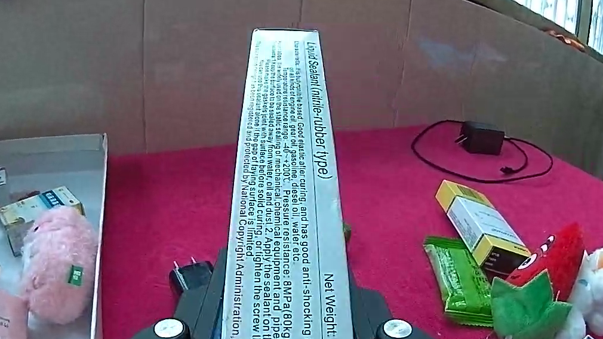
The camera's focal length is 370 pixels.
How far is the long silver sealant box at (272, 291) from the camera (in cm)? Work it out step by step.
Actual size ≈ 2.8 cm
Edges: (224, 291), (348, 291)
Size in the image = 348 - 224 = 124 px
Depth = focal length × actual size / size in the image = 370 × 2.8 / 124 = 8.4 cm
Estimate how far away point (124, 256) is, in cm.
25.2
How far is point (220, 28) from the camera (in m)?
0.41
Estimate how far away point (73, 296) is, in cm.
16.6
